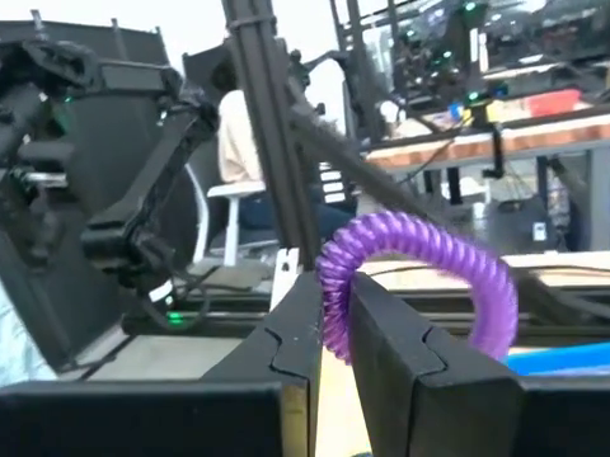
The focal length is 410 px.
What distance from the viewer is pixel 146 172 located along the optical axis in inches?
22.27

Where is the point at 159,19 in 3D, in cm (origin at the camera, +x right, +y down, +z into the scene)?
(-110.9, -159.4, 312.0)

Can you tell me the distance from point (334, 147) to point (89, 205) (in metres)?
0.22

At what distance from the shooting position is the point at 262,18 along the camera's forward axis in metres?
0.34

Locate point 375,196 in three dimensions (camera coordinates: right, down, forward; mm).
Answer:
(61, -28, 359)

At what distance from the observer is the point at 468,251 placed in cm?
10.3

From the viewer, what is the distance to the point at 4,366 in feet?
6.00

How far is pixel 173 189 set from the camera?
0.58m

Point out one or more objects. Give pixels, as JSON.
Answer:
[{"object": "purple coiled ring", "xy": [420, 272]}]

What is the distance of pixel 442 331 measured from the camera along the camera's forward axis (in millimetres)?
73

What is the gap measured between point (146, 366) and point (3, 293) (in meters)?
0.73

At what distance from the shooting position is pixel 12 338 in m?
1.88

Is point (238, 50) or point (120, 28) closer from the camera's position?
point (238, 50)

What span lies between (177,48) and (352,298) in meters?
3.70

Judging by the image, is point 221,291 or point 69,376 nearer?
point 221,291

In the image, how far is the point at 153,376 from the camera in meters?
1.97

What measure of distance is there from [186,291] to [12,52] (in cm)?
32.5
